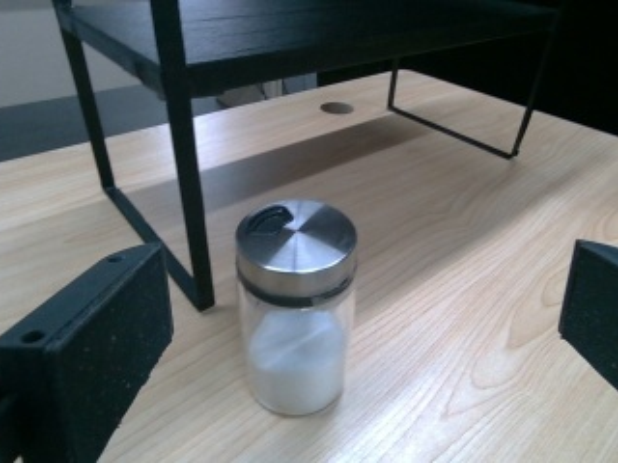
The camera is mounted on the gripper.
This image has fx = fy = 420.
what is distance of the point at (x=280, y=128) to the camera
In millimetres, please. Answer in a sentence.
The distance from the camera to the point at (x=280, y=128) is 648 millimetres.

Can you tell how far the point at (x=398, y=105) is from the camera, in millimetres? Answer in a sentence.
In camera coordinates, the point at (x=398, y=105) has a depth of 753 millimetres.

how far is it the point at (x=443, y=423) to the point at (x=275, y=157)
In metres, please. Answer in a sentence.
The straight-line distance between the point at (x=443, y=423) and the point at (x=275, y=157) is 0.400 metres.

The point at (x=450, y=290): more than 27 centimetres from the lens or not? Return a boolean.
True

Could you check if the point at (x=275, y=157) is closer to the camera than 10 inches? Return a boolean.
False

